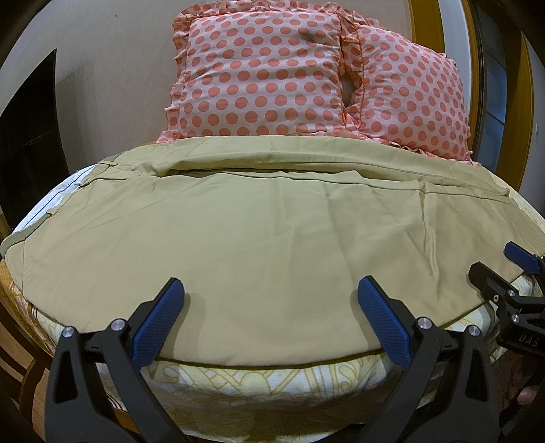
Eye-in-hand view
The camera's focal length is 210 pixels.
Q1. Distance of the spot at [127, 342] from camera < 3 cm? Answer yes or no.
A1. No

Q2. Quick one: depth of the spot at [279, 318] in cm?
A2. 10.0

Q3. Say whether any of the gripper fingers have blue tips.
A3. Yes, the black gripper fingers have blue tips.

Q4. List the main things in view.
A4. A bed with a plain tan-green sheet, two polka-dot pillows with ruffled edges, and black grippers with blue tips are in view.

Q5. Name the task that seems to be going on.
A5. Making the bed

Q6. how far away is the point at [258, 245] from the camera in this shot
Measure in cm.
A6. 14.9

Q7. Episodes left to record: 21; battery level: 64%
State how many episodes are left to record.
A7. 21 episodes

